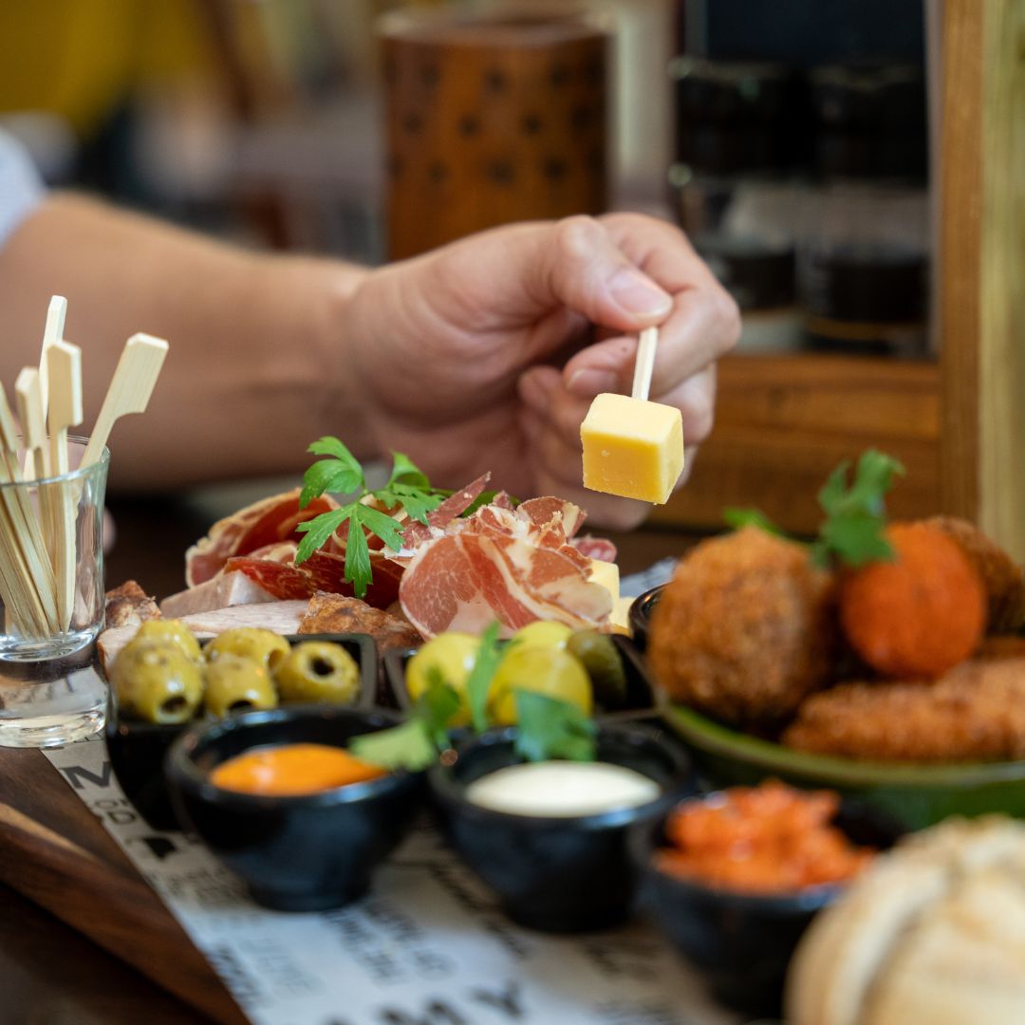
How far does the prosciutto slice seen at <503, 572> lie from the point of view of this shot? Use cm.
The prosciutto slice seen at <503, 572> sits about 67.6 cm away.
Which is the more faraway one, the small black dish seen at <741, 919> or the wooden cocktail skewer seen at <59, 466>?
The wooden cocktail skewer is deeper.
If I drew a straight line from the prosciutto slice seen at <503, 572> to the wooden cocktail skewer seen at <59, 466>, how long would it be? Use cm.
Around 13.2 cm.
